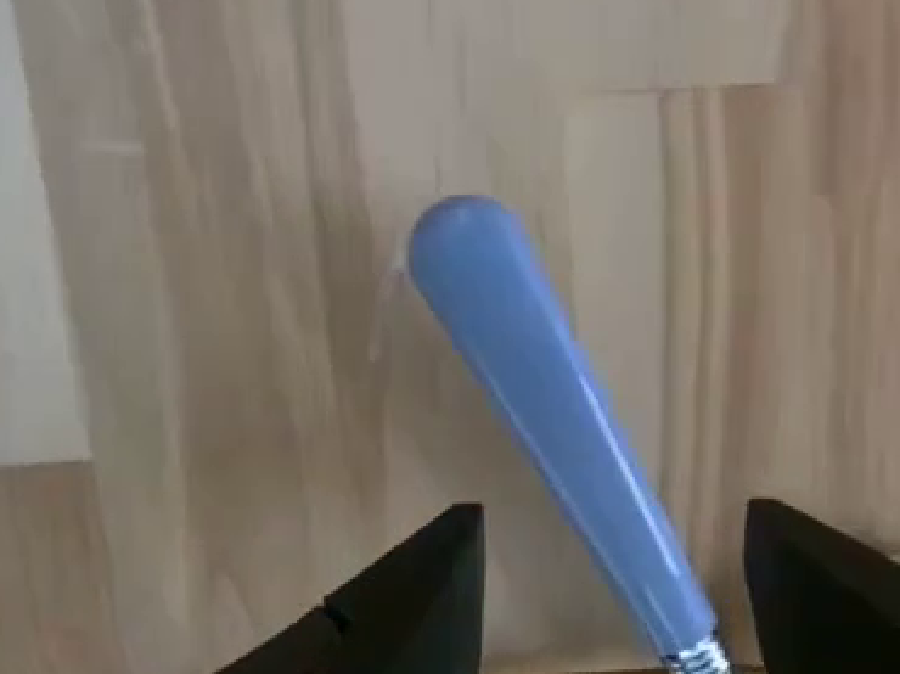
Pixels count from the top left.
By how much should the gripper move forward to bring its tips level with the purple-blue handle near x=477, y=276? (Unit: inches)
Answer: Roughly 1.4 in.
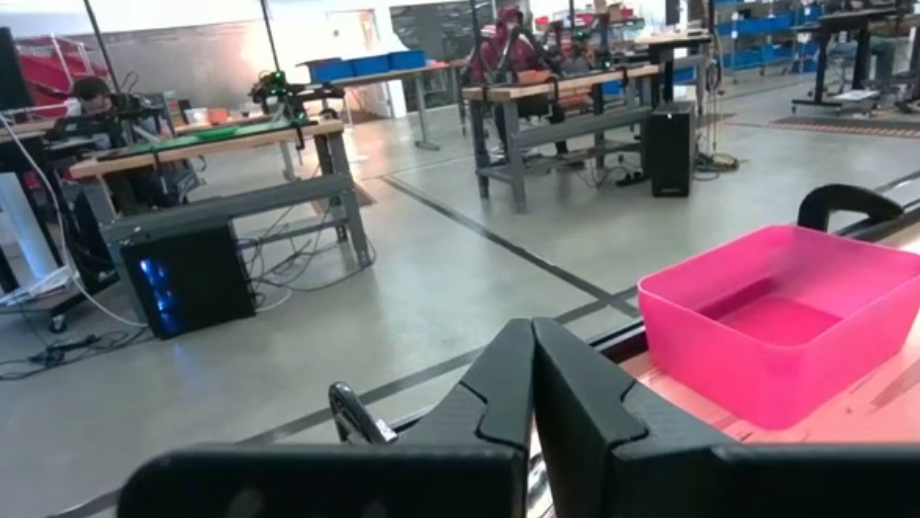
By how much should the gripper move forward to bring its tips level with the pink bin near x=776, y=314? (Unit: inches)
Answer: Roughly 11.7 in.
